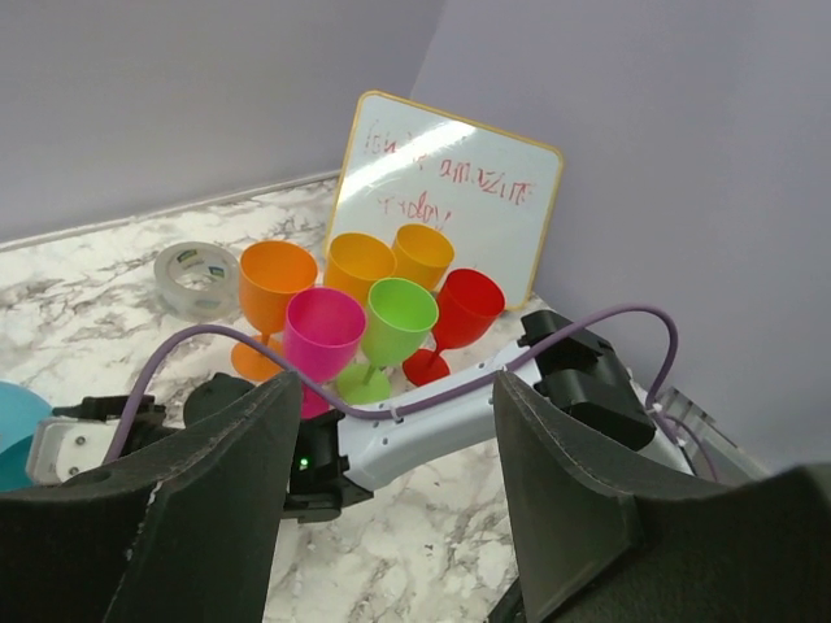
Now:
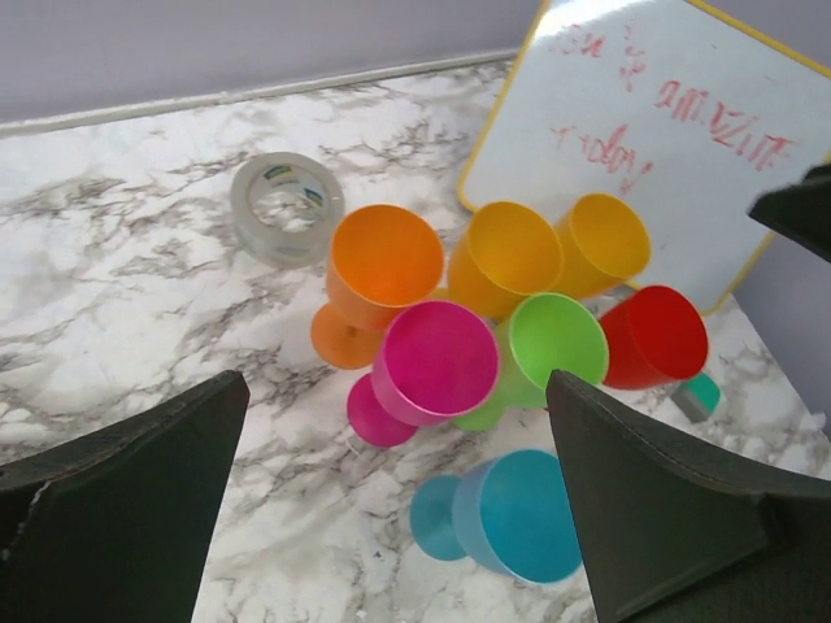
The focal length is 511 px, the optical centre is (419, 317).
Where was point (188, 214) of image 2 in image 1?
[120, 296]
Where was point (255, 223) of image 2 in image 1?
[176, 286]
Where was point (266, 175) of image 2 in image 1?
[179, 259]
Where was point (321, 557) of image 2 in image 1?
hidden
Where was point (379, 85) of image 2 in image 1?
[251, 199]
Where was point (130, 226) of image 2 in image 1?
[73, 308]
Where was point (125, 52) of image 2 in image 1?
[59, 190]
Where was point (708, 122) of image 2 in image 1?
[476, 181]
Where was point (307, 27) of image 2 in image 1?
[192, 163]
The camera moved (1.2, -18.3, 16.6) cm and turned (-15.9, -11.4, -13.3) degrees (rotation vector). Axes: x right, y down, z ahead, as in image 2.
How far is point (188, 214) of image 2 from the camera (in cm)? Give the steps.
In image 1: (120, 296)
Lens distortion: small
Corrected for the turn = (120, 296) rotated by (15.9, 11.4, 13.3) degrees = (257, 101)
Disparity in y = 101 − 214 = -113 px
Pixels from centre = 101 − 317 = -216 px
Depth = (focal length × move down − pixels from centre × move ahead) / disparity = (511 × (-18.3) − (-216) × 16.6) / (-113) = (-9351.3 − (-3585.6)) / (-113) = -5765.7 / (-113) = 51.0 cm
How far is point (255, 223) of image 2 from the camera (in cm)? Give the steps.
In image 1: (176, 286)
Lens distortion: small
Corrected for the turn = (176, 286) rotated by (15.9, 11.4, 13.3) degrees = (309, 101)
Disparity in y = 101 − 223 = -122 px
Pixels from centre = 101 − 317 = -216 px
Depth = (focal length × move down − pixels from centre × move ahead) / disparity = (511 × (-18.3) − (-216) × 16.6) / (-122) = (-9351.3 − (-3585.6)) / (-122) = -5765.7 / (-122) = 47.3 cm
